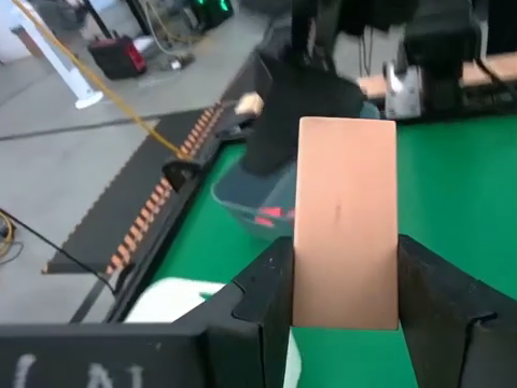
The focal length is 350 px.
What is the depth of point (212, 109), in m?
2.56
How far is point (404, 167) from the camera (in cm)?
44.0
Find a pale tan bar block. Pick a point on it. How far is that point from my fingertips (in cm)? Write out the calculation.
Where the fingertips would meet: pixel (343, 258), depth ≈ 11.0 cm
Pale tan bar block: pixel (347, 205), depth ≈ 9.9 cm
Ahead = object depth − fingertip depth = 9.9 − 11.0 = -1.1 cm
Right of the fingertips ≈ 0.0 cm
Down from the fingertips ≈ -1.7 cm
Total distance = √(ahead² + right² + down²) = √((-1.1)² + 0.0² + (-1.7)²) = 2.0 cm
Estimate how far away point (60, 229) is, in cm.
201.8
